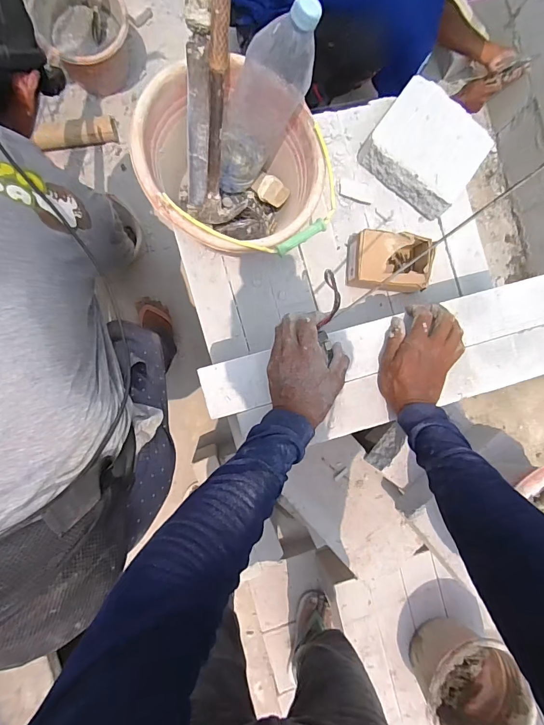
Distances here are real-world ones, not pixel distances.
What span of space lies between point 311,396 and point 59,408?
28.0cm

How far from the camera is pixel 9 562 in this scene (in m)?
0.37

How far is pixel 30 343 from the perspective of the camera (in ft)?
1.35

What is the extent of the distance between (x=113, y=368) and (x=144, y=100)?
0.37 metres

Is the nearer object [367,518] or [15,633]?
[15,633]

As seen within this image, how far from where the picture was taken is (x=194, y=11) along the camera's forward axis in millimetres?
500

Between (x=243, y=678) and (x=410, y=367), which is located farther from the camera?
(x=243, y=678)

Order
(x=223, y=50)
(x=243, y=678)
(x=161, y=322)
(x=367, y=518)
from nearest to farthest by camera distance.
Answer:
(x=223, y=50), (x=243, y=678), (x=367, y=518), (x=161, y=322)

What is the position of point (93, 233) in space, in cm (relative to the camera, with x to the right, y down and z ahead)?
(-26.9, -19.5, 58.2)

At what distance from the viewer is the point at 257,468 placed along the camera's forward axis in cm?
40.0

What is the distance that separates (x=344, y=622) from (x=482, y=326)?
86.2 centimetres

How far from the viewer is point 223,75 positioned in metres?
0.54

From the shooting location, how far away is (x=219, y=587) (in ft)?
1.05

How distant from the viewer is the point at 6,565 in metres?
0.37

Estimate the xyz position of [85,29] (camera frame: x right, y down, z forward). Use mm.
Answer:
(-545, -974, 1129)

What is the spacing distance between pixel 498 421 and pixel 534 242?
639 millimetres

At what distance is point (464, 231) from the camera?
78.8cm

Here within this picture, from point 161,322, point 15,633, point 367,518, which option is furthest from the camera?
point 161,322

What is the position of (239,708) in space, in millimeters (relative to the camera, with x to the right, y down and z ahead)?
(-51, 546, 610)

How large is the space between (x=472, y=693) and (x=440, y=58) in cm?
175.4

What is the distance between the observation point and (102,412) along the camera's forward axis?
44.6 centimetres

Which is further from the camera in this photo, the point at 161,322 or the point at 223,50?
the point at 161,322

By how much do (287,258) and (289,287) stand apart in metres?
0.06
